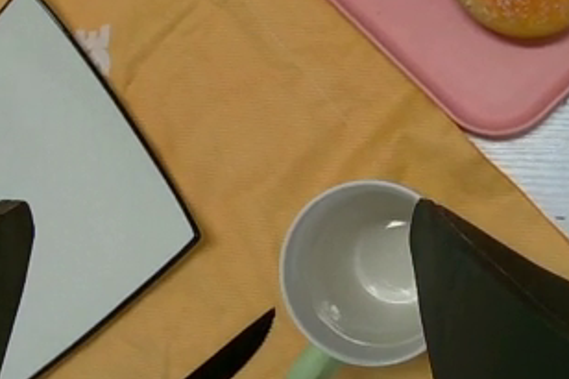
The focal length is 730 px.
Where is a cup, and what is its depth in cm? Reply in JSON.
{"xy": [346, 267], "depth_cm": 40.2}
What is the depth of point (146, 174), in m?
0.46
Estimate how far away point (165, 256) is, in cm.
44.2
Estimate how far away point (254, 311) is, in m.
0.43
